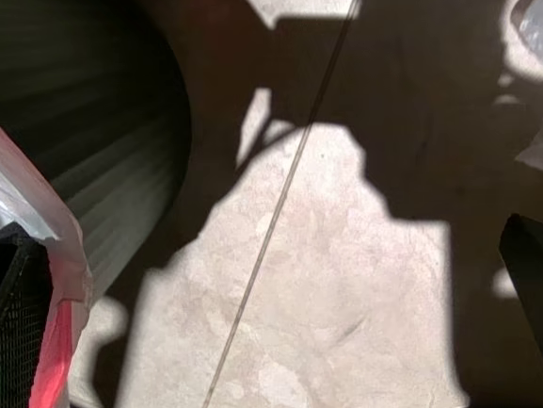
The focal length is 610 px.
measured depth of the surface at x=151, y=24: 371 mm.
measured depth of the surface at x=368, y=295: 398 mm.
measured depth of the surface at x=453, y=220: 373 mm.
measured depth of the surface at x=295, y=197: 387 mm.
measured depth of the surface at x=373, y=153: 370 mm.
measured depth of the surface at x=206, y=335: 431 mm.
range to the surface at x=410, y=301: 394 mm.
